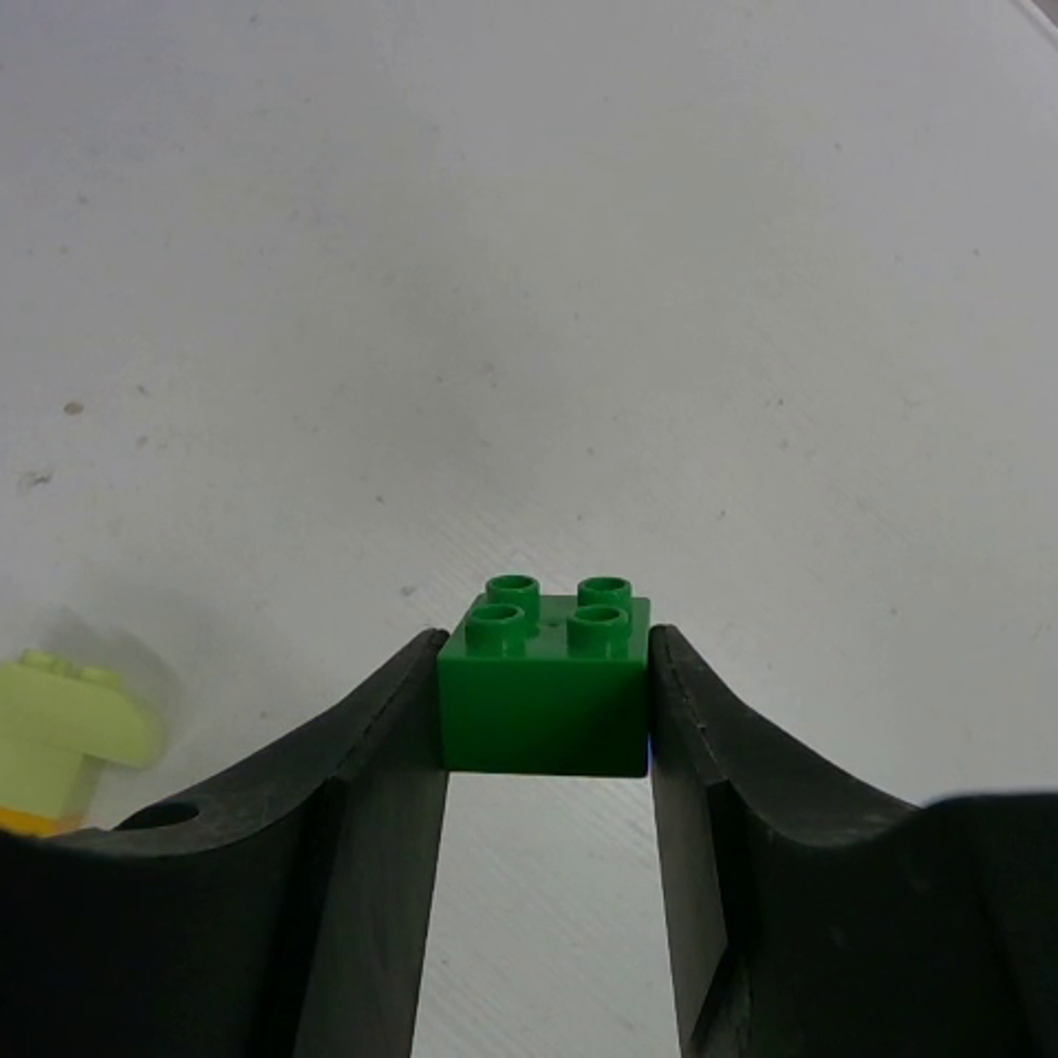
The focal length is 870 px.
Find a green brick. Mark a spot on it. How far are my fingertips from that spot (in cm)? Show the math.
Where the fingertips would meet: at (551, 648), depth ≈ 14.9 cm
Green brick: at (541, 671), depth ≈ 12.6 cm
Ahead = object depth − fingertip depth = 12.6 − 14.9 = -2.3 cm
Right of the fingertips ≈ -0.1 cm
Down from the fingertips ≈ 0.0 cm
Total distance = √(ahead² + right² + down²) = √((-2.3)² + (-0.1)² + 0.0²) = 2.3 cm
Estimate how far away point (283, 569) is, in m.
0.303
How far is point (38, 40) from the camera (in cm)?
31.6
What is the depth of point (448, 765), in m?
0.133
